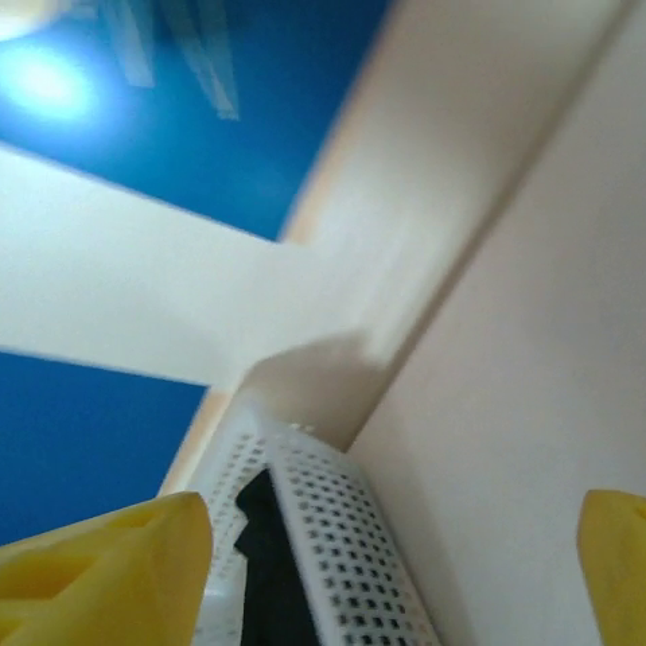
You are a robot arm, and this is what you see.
Is the gripper currently left of the white basket at pixel column 364, row 599? Yes or no? no
Moving right, would the gripper be retreating from the black garment at pixel column 277, row 618? Yes or no? yes
